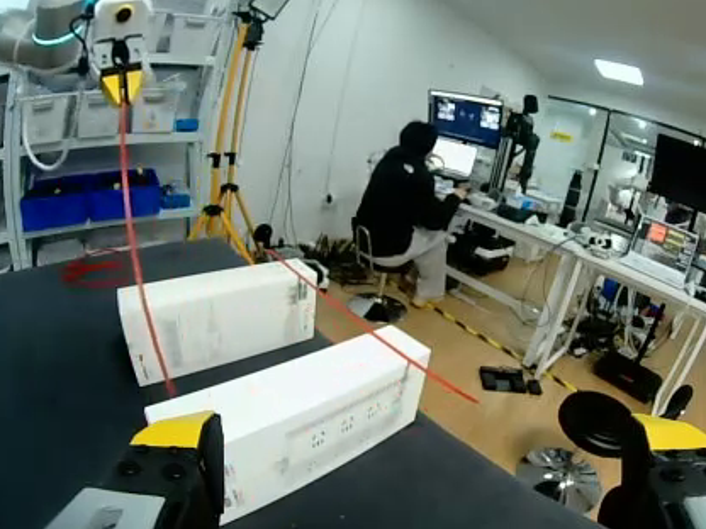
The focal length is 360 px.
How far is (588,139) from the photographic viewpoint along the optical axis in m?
4.50

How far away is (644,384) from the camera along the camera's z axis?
4.862 ft

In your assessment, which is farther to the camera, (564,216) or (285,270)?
(564,216)

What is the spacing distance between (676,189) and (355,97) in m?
2.54

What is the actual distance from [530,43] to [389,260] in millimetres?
3579

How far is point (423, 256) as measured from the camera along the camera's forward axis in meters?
2.17

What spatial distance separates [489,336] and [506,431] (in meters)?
0.83

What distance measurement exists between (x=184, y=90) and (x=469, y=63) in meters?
3.16

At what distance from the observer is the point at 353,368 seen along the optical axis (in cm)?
32.3

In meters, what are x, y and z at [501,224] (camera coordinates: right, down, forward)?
(0.768, -0.212, 1.746)

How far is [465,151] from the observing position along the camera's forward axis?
2.38 m

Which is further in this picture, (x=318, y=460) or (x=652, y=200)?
(x=652, y=200)

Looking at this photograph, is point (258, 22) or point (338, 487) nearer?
point (338, 487)

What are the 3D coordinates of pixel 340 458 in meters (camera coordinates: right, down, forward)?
(-0.021, 0.196, 0.327)

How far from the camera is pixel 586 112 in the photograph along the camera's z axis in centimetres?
443.6

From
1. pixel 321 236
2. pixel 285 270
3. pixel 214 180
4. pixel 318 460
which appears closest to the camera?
pixel 318 460

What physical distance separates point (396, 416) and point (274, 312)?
219 millimetres

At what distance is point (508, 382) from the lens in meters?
1.64

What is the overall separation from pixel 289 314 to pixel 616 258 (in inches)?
64.99

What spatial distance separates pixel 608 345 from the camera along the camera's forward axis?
195.8 centimetres

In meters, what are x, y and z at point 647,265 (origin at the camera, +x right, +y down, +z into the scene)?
(1.434, 0.003, 1.326)

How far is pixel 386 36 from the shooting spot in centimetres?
277.2

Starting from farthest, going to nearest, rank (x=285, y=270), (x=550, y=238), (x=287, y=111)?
(x=287, y=111) > (x=550, y=238) > (x=285, y=270)
